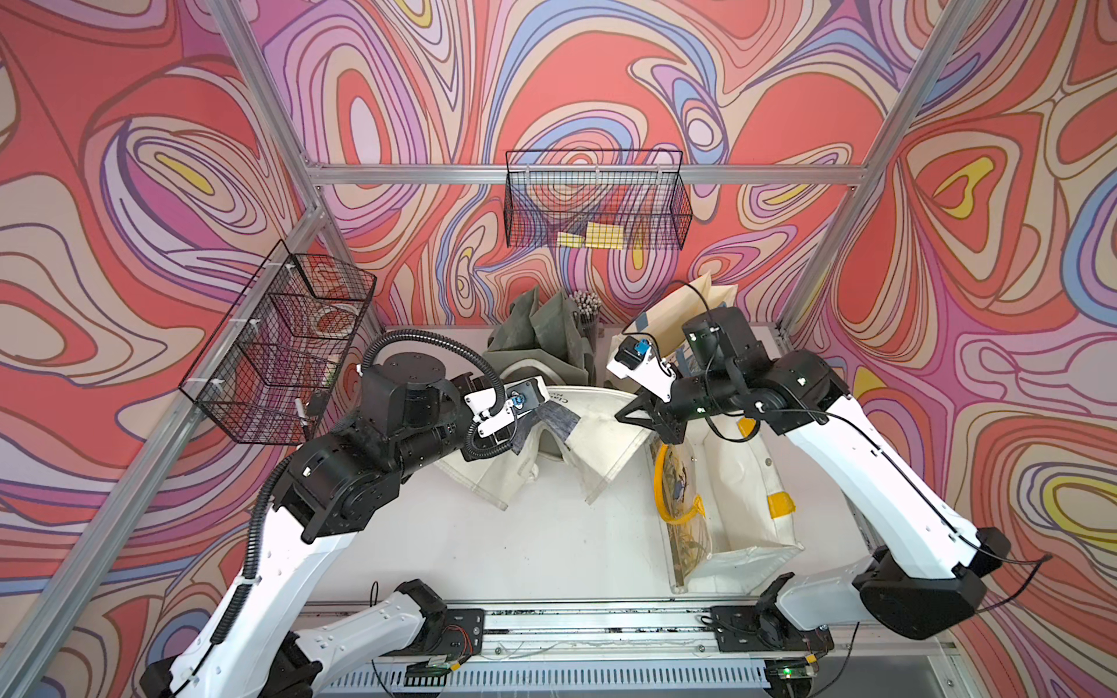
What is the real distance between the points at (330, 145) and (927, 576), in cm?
115.6
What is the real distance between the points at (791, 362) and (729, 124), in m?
0.650
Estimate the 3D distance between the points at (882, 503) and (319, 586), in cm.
51.4
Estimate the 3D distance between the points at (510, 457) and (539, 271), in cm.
55.4
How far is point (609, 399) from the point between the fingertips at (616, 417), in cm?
3.4
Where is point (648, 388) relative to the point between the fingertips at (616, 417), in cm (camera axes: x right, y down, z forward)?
2.9, -4.9, -8.9
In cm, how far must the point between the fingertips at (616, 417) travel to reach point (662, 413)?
10.8
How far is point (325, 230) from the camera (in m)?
0.979
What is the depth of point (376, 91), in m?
0.810
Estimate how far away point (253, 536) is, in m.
0.361
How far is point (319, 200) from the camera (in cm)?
93.4
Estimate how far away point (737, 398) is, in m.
0.468
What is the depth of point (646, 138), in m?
0.889
